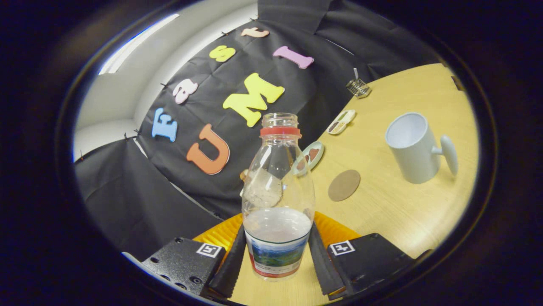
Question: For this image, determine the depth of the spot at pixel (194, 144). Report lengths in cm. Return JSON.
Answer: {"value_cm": 84.8}

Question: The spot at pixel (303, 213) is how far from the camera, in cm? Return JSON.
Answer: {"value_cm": 9.4}

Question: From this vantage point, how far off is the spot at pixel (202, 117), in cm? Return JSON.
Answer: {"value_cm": 82.7}

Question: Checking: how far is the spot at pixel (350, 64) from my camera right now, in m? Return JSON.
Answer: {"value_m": 0.691}

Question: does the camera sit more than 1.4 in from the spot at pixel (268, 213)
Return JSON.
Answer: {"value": true}

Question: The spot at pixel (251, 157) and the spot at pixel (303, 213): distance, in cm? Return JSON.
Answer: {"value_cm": 75.7}

